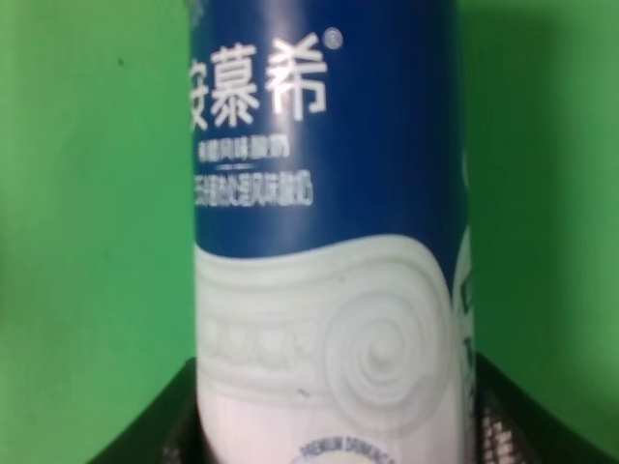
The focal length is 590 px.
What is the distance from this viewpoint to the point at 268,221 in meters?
0.078

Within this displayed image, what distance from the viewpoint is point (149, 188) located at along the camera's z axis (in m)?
0.178

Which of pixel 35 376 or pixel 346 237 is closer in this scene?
pixel 346 237

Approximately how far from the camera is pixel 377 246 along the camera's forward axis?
0.078 metres

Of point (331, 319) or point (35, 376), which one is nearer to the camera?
point (331, 319)

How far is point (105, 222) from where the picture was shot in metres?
0.180

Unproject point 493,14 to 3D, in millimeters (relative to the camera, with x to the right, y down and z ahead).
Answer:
(51, -61, 165)

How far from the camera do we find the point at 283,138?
3.05 inches

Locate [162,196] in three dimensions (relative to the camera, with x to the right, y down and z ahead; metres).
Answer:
(-0.045, -0.011, 0.178)

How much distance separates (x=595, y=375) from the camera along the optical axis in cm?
17.3

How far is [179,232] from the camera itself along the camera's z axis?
178 millimetres

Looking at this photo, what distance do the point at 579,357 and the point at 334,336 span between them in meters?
0.123

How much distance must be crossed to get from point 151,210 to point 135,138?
0.022m

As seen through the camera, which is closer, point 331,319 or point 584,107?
point 331,319

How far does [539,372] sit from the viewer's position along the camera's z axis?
174mm

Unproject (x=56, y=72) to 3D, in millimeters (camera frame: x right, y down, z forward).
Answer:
(-76, -48, 177)

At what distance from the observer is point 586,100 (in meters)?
0.166

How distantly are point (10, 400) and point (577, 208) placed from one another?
0.182 m

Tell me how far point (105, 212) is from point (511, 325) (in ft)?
0.411

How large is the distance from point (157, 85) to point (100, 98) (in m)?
0.018

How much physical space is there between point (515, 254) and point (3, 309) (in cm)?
15.7
